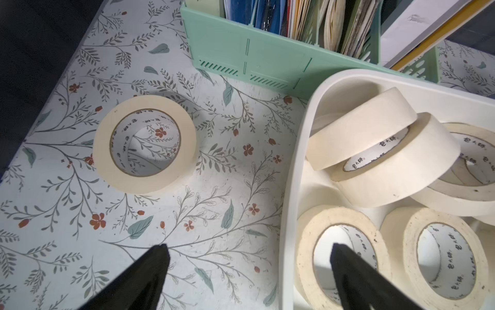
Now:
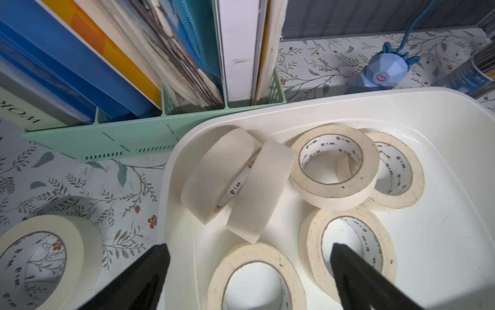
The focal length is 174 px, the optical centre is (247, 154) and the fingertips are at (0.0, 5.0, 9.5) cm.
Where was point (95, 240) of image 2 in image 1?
[198, 142]
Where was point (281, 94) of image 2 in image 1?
[434, 76]
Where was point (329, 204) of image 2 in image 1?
[446, 204]
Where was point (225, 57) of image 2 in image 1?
[408, 9]
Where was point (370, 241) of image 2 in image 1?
[460, 260]
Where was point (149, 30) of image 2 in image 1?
out of view
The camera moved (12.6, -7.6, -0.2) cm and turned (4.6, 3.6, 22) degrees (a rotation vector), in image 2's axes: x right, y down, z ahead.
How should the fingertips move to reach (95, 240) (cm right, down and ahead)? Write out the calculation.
Same point in image 1: (198, 142)
Lens distortion: small
Without the rotation = (198, 142) rotated by (-4.6, -3.6, -22) degrees = (188, 177)
Parallax in x = 188 - 95 = 93 px
Pixels from centre = 188 - 247 = -59 px
Depth = (focal length * move right - pixels from centre * move ahead) / parallax = (174 * 12.6 - (-59) * (-0.2)) / 93 = (2192.4 - 11.8) / 93 = 2180.6 / 93 = 23.4 cm
Right of the camera ≈ -20.6 cm
Down from the camera ≈ 10.8 cm
From the fingertips = (right, down, depth) - fingertips = (-20.6, 10.8, 23.4) - (0.0, 5.0, 9.5) = (-20.6, 5.8, 13.9) cm
Between the fingers? no
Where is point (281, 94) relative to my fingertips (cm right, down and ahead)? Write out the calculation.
Same point in image 1: (434, 76)
Lens distortion: small
Without the rotation = (434, 76) rotated by (-4.6, -3.6, -22) degrees = (370, 40)
Parallax in x = 370 - 281 = 89 px
Pixels from centre = 370 - 247 = 123 px
Depth = (focal length * move right - pixels from centre * move ahead) / parallax = (174 * 12.6 - 123 * (-0.2)) / 89 = (2192.4 - (-24.6)) / 89 = 2217 / 89 = 24.9 cm
Right of the camera ≈ 5.0 cm
Down from the camera ≈ -8.0 cm
From the fingertips = (right, down, depth) - fingertips = (5.0, -8.0, 24.9) - (0.0, 5.0, 9.5) = (5.0, -13.0, 15.4) cm
Between the fingers? no
